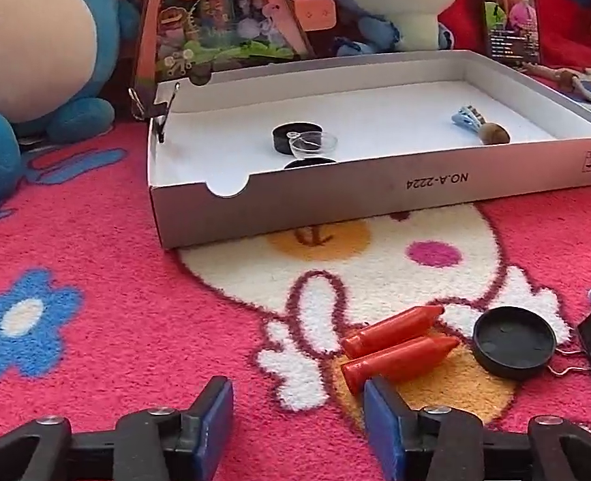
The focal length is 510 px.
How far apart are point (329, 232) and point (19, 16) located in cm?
30.0

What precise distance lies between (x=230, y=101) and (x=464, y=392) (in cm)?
34.0

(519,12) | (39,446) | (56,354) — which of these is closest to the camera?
(39,446)

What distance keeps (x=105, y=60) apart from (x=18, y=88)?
8.5cm

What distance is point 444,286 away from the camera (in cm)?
21.4

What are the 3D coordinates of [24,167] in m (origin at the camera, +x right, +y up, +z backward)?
(-0.218, 0.061, -0.366)

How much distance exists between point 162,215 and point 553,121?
0.978 feet

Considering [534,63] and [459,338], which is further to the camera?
[534,63]

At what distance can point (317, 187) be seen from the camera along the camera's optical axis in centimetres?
24.7

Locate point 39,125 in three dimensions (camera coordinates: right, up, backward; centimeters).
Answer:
(-22.3, 10.3, -39.9)

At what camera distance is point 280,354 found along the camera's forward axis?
18.8 cm

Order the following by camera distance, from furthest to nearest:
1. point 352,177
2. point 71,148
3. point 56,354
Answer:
1. point 71,148
2. point 352,177
3. point 56,354

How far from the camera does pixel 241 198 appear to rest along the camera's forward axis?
24.1 cm

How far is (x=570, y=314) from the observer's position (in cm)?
19.6

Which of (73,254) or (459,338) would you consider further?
(73,254)

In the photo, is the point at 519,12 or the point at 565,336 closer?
the point at 565,336

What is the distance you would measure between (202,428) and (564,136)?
1.134 ft

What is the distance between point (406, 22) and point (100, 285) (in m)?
0.37

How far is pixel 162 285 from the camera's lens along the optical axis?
228 millimetres

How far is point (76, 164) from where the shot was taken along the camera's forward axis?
0.35 meters

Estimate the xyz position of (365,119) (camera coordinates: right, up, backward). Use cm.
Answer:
(5.4, 9.4, -38.7)

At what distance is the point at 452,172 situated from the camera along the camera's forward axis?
0.26 m

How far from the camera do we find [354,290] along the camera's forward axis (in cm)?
21.6
